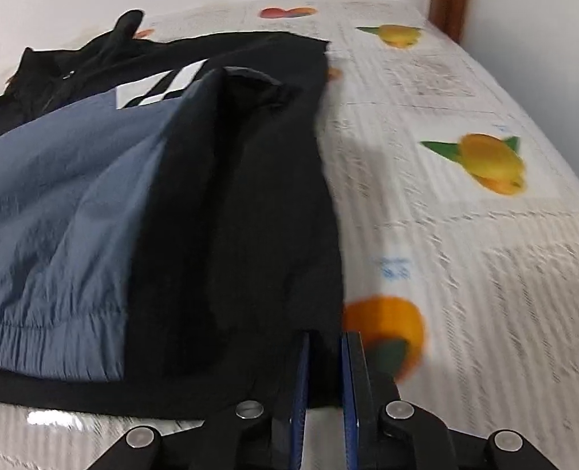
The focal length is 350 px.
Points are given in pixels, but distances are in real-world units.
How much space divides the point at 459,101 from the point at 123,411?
319 mm

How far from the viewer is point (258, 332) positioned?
0.13 m

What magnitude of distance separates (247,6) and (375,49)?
265 millimetres

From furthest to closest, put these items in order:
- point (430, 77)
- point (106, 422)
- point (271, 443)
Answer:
point (430, 77), point (106, 422), point (271, 443)

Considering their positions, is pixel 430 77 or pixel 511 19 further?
pixel 511 19

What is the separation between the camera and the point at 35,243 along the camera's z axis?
0.447 feet

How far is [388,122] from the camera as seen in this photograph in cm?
24.5

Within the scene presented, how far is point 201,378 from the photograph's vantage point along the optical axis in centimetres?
12.0

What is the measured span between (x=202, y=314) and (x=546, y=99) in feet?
1.41

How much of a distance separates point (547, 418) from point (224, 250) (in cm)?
16.0

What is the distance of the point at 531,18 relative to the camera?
30.1cm

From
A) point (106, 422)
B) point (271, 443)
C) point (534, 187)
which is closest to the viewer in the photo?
point (271, 443)

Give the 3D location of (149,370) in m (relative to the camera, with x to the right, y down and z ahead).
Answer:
(-0.049, 0.046, 0.110)

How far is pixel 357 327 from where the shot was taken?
5.83 inches

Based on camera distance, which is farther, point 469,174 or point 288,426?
point 469,174

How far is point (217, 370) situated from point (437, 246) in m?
0.12

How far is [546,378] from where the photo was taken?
12.1cm

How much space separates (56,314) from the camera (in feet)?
0.38

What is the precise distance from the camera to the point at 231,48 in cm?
31.8

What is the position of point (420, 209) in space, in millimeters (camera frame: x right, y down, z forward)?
(73, -15, 189)

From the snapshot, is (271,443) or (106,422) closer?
(271,443)

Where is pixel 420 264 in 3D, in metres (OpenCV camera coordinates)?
(0.064, 0.014, 0.167)

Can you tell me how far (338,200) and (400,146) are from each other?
0.223 feet
